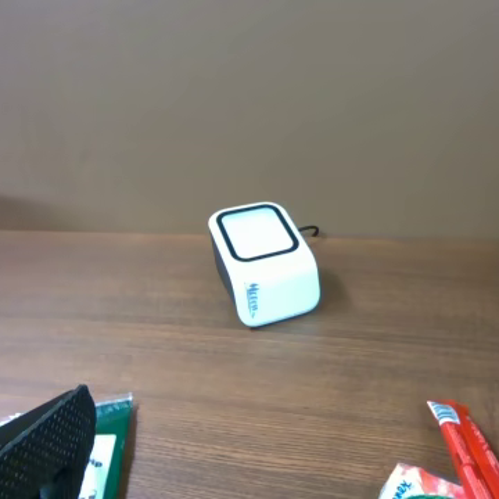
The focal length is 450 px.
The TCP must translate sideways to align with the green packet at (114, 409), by 0.16 metres to the left.
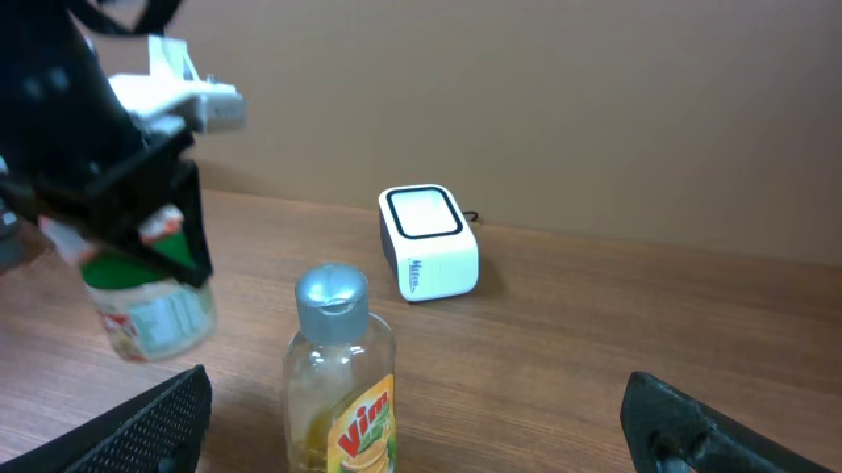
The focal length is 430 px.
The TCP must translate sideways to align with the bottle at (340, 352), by 0.03 metres to the left.
